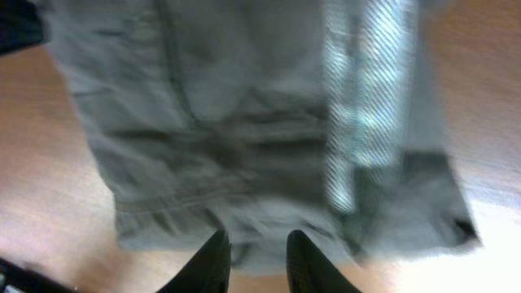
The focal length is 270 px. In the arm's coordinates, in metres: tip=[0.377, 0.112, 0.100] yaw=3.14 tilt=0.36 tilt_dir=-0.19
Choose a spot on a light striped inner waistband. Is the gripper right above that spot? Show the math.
Light striped inner waistband: at (358, 122)
Where the gripper would land: (311, 144)
Offset right in the picture ≈ 0.029 m
Offset up in the picture ≈ 0.020 m
Picture right, in the arm's axes = (cos(yaw), sin(yaw)) = (cos(3.14), sin(3.14)) = (-1.000, 0.002)
Picture up, in the arm's axes = (-sin(yaw), cos(yaw)) = (-0.002, -1.000)
Move = offset right * picture right + offset up * picture up = 0.029 * (-1.000, 0.002) + 0.020 * (-0.002, -1.000) = (-0.029, -0.020) m
Target = tip + move = (0.377, 0.112) + (-0.029, -0.020) = (0.348, 0.092) m
Length of the move = sqrt((-0.029)^2 + (-0.020)^2) = 0.035 m
Lined up (within 0.02 m)? 0.035 >= 0.02, so no
